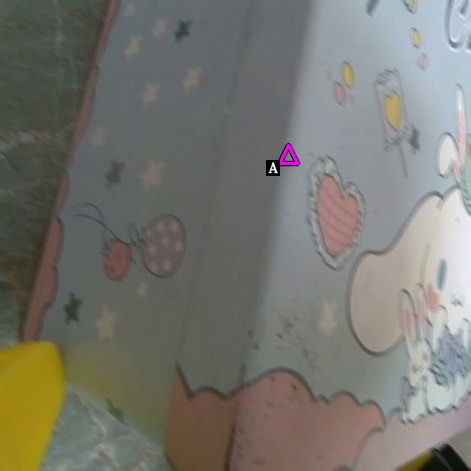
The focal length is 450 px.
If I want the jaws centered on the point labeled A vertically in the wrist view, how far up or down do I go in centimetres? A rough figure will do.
up: 5 cm
